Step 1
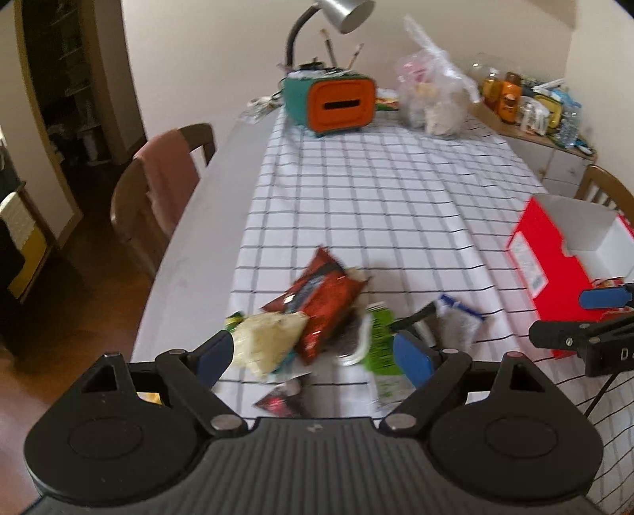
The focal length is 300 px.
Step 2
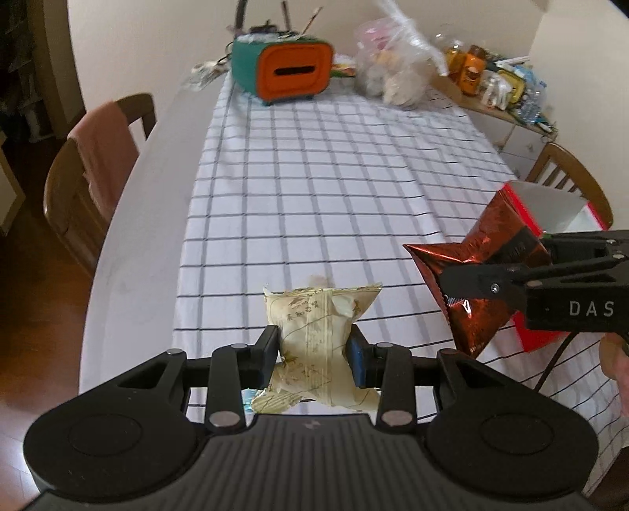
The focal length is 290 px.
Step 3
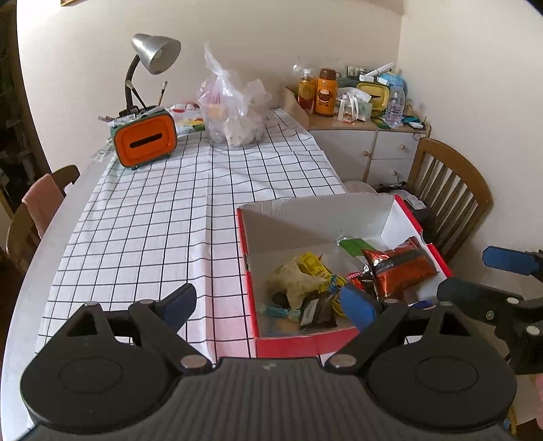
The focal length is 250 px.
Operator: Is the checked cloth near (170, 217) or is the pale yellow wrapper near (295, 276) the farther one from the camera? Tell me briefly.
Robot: The farther one is the checked cloth.
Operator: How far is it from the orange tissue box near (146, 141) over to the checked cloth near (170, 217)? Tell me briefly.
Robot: About 29.1cm apart.
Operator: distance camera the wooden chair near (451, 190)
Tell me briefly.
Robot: Maybe 85.3cm.
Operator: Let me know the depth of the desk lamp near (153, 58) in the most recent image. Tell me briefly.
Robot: The camera is 59.0cm from the desk lamp near (153, 58) in the most recent image.
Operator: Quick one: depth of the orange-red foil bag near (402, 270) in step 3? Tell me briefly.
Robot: Looks like 30.6cm.
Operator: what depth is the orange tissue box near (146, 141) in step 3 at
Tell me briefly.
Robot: 64.5cm or so.
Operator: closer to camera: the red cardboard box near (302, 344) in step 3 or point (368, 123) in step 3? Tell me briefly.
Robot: That would be the red cardboard box near (302, 344) in step 3.
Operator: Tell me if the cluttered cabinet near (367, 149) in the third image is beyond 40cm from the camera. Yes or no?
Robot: yes
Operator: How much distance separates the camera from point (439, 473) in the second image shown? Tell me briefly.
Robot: About 4.1cm from the camera.
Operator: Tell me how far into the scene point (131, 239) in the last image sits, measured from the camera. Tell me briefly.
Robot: Estimated at 47.6cm.
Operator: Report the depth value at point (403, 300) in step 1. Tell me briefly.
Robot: 35.0cm or so.
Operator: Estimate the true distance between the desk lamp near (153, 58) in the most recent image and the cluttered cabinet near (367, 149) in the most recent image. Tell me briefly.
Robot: Best guess: 85.0cm.
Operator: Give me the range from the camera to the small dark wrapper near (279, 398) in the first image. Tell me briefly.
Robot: Somewhere near 23.3cm.
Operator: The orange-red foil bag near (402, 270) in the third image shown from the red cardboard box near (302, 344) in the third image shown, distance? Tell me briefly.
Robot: Roughly 16.9cm.
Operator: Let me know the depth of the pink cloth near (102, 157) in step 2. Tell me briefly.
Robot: About 49.2cm from the camera.
